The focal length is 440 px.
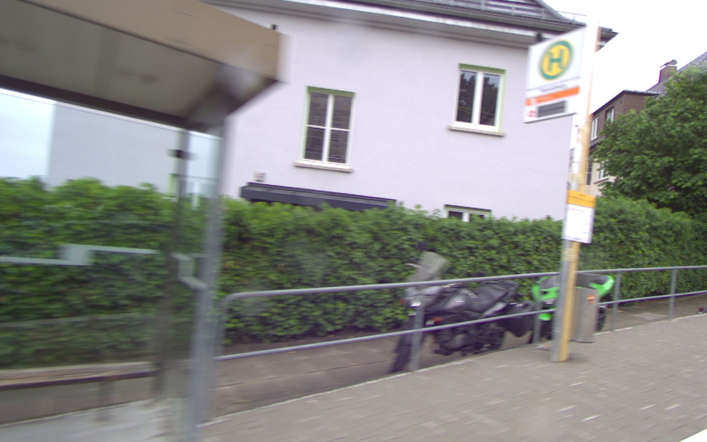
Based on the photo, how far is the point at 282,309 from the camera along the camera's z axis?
627 cm

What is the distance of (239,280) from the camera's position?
5972 mm

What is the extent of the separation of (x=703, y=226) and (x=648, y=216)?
4763mm

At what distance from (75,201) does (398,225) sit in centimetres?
432

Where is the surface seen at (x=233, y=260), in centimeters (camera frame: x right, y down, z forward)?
(-162, 53, 611)

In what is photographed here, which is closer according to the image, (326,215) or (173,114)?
(173,114)

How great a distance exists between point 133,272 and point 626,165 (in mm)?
16553

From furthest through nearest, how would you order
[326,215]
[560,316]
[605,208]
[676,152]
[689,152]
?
[676,152]
[689,152]
[605,208]
[326,215]
[560,316]

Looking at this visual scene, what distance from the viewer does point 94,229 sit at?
17.1 ft

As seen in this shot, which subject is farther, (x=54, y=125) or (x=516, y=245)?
(x=54, y=125)

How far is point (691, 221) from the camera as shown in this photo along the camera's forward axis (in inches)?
510

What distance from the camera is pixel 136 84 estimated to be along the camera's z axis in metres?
3.12

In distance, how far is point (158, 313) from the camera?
5.62m

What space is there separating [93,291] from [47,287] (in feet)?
1.43

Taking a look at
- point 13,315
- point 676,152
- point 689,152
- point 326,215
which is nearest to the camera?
point 13,315

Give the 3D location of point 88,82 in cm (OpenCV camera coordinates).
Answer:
(-187, -94, 330)

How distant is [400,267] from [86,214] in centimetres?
431

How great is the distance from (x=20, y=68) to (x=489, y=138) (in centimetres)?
834

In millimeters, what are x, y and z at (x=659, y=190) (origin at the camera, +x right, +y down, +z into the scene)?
(10129, -954, 14032)

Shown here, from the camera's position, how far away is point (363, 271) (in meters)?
6.81

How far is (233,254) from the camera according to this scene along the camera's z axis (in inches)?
236

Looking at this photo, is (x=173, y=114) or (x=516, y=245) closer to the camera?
(x=173, y=114)

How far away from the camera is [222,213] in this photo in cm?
595
